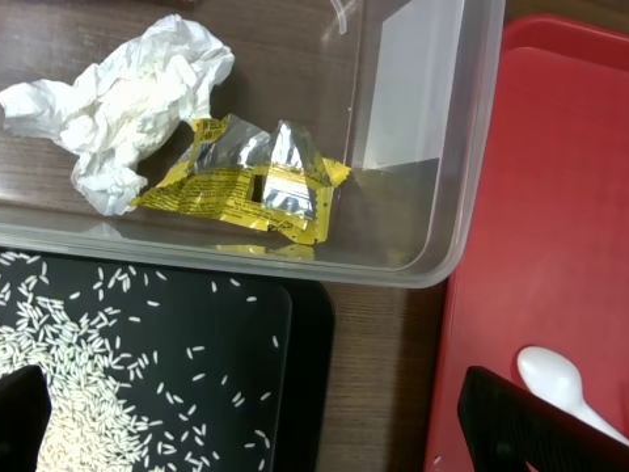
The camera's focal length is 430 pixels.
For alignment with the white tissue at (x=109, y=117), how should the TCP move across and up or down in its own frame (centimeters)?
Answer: Go 6.7 centimeters to the left and 3.6 centimeters up.
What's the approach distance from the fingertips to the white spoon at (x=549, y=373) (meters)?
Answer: 0.135 meters forward.
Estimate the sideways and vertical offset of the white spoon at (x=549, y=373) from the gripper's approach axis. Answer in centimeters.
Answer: To center the white spoon at (x=549, y=373) on the tool axis, the gripper moves 18.9 centimeters to the right and 12.6 centimeters down.
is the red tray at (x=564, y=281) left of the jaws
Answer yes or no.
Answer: no
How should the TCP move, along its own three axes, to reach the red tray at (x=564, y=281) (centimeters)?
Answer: In the end effector's own frame, reaching the red tray at (x=564, y=281) takes a move of 20.4 centimeters to the right, 7.7 centimeters down and 16.9 centimeters forward.
